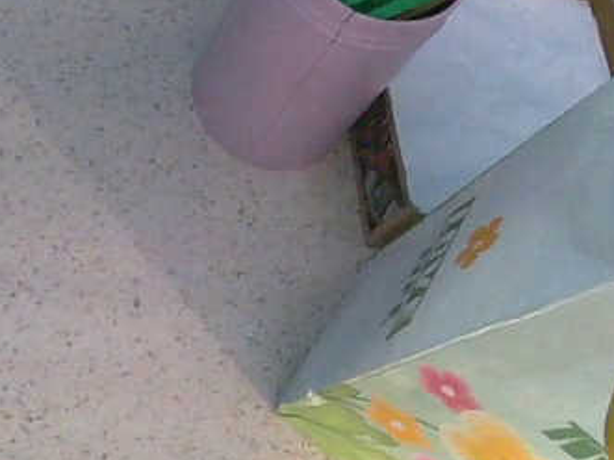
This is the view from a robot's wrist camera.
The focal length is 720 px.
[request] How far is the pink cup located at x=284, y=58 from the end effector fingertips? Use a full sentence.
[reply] Distance from the claw tips to the pink cup located at x=284, y=58 is estimated at 28.3 centimetres.
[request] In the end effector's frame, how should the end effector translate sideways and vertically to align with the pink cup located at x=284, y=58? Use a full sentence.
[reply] To center the pink cup located at x=284, y=58 on the tool axis, the gripper moves 1.7 centimetres right and 5.6 centimetres down.
